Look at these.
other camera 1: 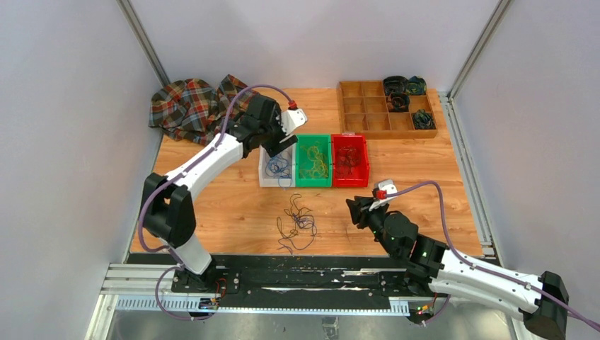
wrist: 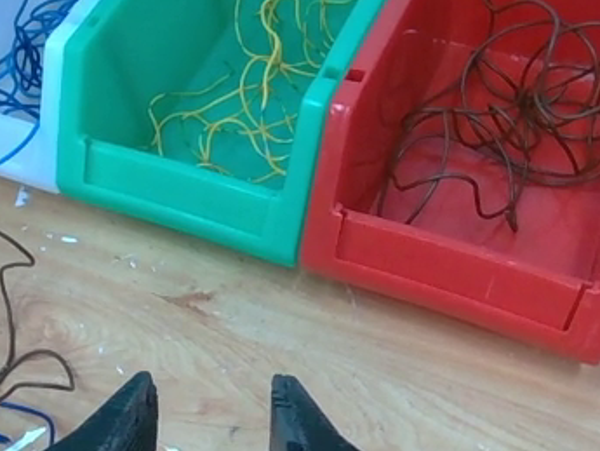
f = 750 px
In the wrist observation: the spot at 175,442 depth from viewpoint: 29.5cm
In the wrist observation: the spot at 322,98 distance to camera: 28.8cm
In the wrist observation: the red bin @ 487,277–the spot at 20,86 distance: 28.9cm
